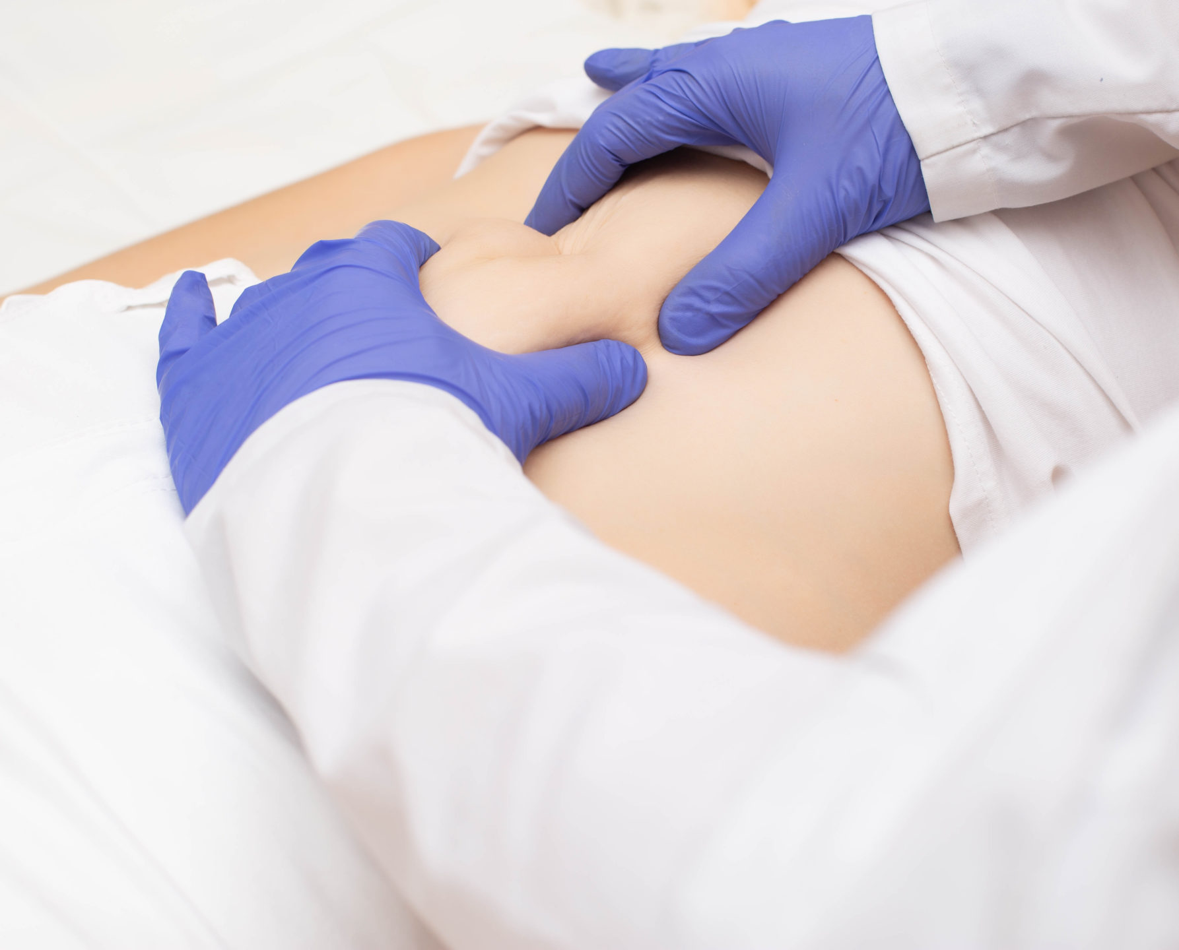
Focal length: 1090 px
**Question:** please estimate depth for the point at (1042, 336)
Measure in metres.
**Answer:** The camera is 0.405 metres from the point at (1042, 336).

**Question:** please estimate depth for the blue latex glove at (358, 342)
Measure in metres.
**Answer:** The camera is 0.353 metres from the blue latex glove at (358, 342).

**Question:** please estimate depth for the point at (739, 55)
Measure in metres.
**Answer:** The camera is 0.437 metres from the point at (739, 55).

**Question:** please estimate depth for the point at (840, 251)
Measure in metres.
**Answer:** The camera is 0.435 metres from the point at (840, 251).

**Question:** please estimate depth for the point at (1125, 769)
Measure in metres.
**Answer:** The camera is 0.219 metres from the point at (1125, 769).

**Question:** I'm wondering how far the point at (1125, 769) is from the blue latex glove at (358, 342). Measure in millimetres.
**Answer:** I'd say 248 millimetres.

